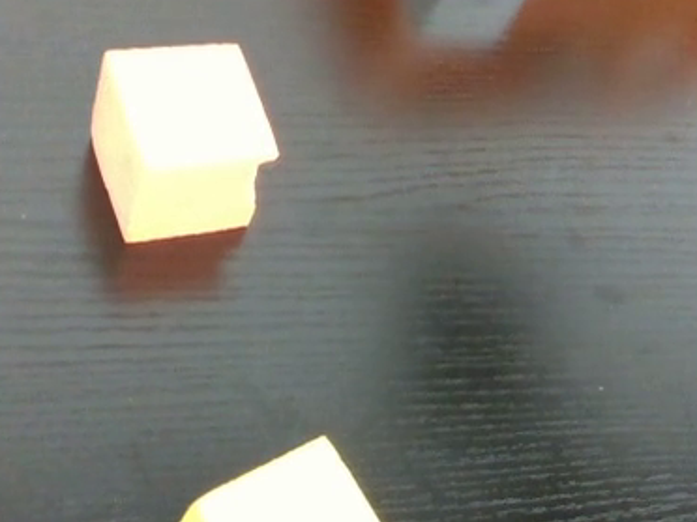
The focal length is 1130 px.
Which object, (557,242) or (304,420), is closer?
(304,420)

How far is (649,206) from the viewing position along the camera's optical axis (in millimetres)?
391

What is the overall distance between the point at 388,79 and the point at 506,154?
47 mm

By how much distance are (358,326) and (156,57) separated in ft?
0.303

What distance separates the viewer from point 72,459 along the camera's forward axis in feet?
0.920

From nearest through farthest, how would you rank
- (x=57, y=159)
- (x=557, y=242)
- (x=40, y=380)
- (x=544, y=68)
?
(x=40, y=380) < (x=57, y=159) < (x=557, y=242) < (x=544, y=68)

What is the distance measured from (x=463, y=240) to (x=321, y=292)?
0.179 ft

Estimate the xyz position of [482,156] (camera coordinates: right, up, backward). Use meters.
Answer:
(0.045, 0.035, -0.379)

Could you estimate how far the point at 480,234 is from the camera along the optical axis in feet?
1.184

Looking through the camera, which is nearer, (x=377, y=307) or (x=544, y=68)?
(x=377, y=307)

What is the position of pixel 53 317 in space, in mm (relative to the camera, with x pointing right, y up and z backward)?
(-77, -15, -300)

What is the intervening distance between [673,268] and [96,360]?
0.195 meters

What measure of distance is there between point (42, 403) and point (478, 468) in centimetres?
11.9

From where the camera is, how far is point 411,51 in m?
0.395

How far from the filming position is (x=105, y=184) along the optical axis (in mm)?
327

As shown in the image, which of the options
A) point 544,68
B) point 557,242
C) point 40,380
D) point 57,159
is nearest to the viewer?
point 40,380

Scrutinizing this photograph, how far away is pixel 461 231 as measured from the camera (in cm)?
35.9

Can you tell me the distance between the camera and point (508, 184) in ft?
1.234

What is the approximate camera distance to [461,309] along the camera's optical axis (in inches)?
13.47

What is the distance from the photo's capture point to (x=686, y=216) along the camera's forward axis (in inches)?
15.52

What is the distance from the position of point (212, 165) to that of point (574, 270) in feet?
0.427

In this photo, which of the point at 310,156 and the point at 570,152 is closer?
the point at 310,156

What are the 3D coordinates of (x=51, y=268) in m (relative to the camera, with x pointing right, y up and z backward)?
(-0.079, -0.002, -0.307)
